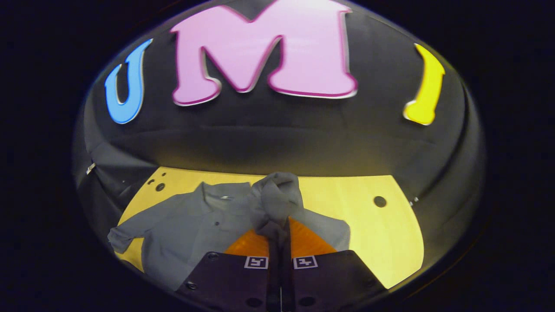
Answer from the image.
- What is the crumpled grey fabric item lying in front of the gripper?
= A grey shirt
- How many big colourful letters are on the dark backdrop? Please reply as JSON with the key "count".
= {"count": 3}
- Is the spot at (x=272, y=252) farther from the camera than the spot at (x=273, y=152)? Yes or no?
= No
- The spot at (x=287, y=118) further away than the spot at (x=310, y=188)? Yes or no?
= No
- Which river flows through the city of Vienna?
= The Danube
- Tell me the distance from the camera to the yellow table near (x=364, y=216). [meters]
= 0.324
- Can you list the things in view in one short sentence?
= A grey shirt lies on a light wooden table in front of a black backdrop with three colourful letters, with a gripper's two orange-and-black fingers in the foreground.
- I'd like the distance from the camera to the shirt near (x=190, y=225). [meters]
= 0.301
